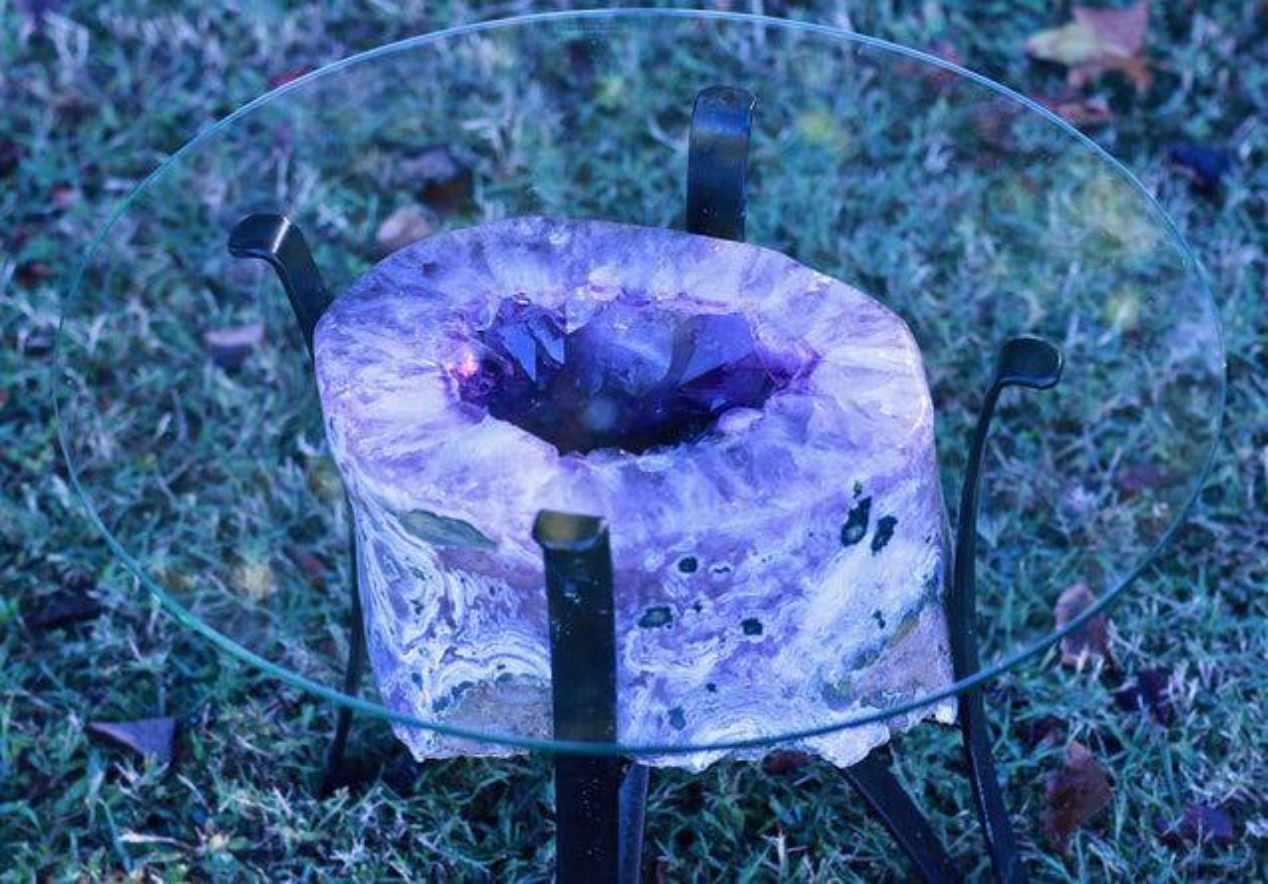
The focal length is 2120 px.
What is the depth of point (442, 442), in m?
0.833
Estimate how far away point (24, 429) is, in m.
1.221
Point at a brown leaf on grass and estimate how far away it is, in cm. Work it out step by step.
Position in the image: (1073, 795)
Endpoints: (1057, 851), (1089, 753)
Apparent span = √((1089 − 1057)² + (851 − 753)²) = 103 px
Real span ≈ 4.9 cm
Depth = focal length × real span / apparent span = 2120 × 4.9 / 103 = 100.9 cm
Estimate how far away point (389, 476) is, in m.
0.822
